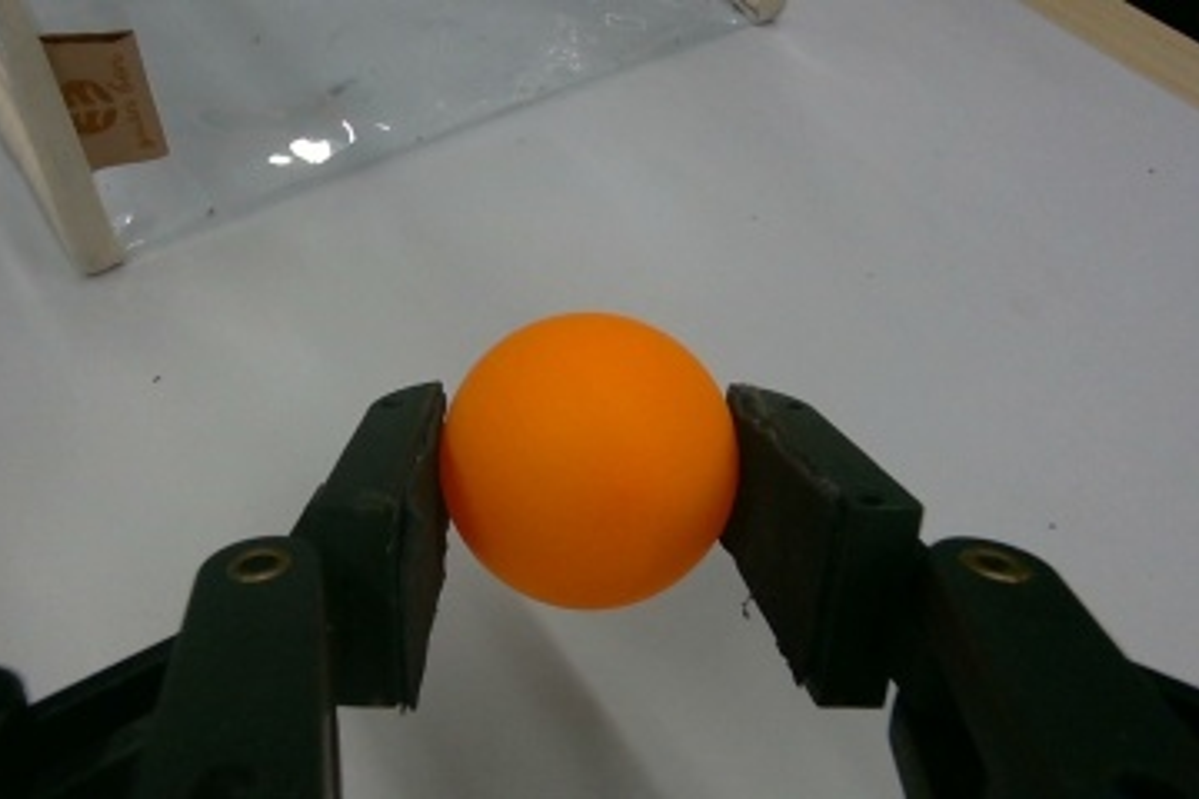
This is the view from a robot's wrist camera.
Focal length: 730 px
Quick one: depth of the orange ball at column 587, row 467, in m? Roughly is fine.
It's about 0.07 m away.

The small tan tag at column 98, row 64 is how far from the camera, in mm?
The camera is 147 mm from the small tan tag at column 98, row 64.

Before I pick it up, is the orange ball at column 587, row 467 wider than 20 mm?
Yes.

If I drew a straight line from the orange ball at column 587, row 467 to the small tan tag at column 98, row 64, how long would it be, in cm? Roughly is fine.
~14 cm

